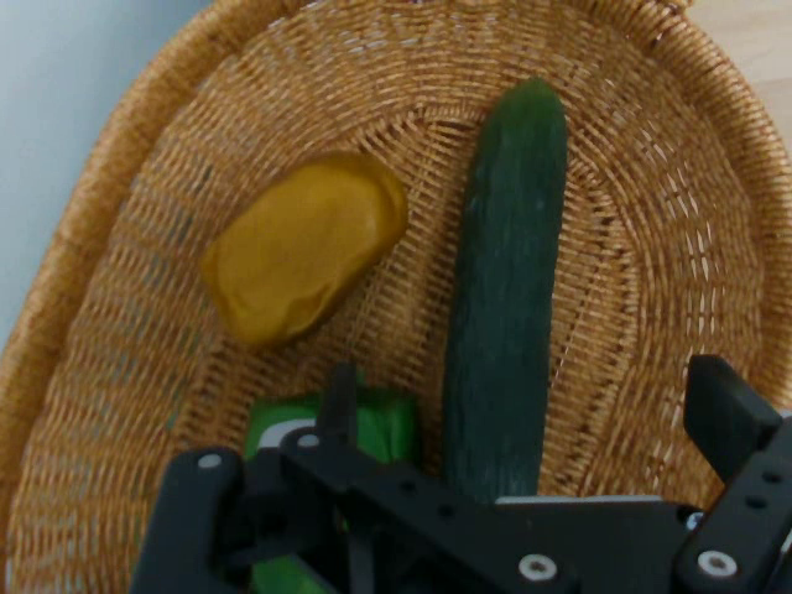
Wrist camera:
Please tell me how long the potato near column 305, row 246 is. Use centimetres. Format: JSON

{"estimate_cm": 9.1}

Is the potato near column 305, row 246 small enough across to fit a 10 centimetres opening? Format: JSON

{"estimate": true}

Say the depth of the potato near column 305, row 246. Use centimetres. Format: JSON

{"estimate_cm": 28.9}

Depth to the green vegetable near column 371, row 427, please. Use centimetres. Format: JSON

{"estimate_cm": 26.7}

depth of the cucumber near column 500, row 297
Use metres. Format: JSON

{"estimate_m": 0.279}

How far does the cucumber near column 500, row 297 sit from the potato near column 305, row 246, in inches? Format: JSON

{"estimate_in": 3.0}

